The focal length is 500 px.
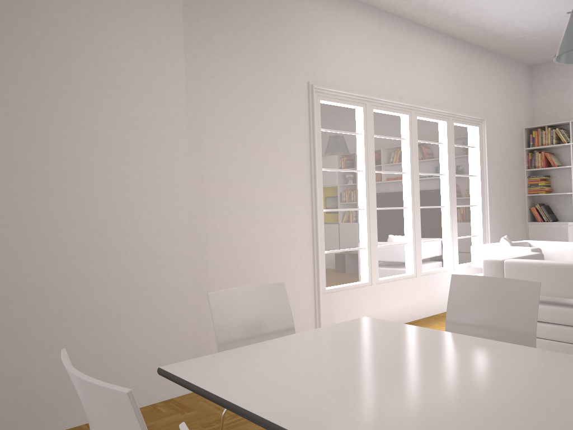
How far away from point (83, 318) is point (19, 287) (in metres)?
0.43

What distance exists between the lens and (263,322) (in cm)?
251

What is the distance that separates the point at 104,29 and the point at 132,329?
79.2 inches

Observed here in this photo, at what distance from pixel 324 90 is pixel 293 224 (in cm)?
137

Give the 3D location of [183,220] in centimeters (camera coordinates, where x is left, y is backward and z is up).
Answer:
(75, -362, -12)

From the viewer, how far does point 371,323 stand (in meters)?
2.51

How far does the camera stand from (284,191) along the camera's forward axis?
4494mm

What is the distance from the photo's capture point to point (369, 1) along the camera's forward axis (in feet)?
17.3

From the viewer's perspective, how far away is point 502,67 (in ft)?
23.9

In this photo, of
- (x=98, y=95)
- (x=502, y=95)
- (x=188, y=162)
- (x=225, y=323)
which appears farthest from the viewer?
(x=502, y=95)

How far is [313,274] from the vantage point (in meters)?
4.69

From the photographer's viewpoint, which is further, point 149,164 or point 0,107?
point 149,164

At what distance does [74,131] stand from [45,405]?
1.68 m

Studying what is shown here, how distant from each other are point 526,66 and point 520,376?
7356 millimetres

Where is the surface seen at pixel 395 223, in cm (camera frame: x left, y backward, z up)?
(-124, -562, -22)

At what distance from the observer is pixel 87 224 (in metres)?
3.18

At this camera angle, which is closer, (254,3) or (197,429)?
(197,429)

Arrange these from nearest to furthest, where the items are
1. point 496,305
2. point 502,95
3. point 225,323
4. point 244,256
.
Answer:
point 225,323
point 496,305
point 244,256
point 502,95

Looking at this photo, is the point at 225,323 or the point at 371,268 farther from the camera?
the point at 371,268

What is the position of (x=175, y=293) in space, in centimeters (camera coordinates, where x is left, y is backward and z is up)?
(80, -356, -64)

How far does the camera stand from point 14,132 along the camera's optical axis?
9.57 feet

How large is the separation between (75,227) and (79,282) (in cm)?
35

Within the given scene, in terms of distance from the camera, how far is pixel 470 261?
6631 millimetres
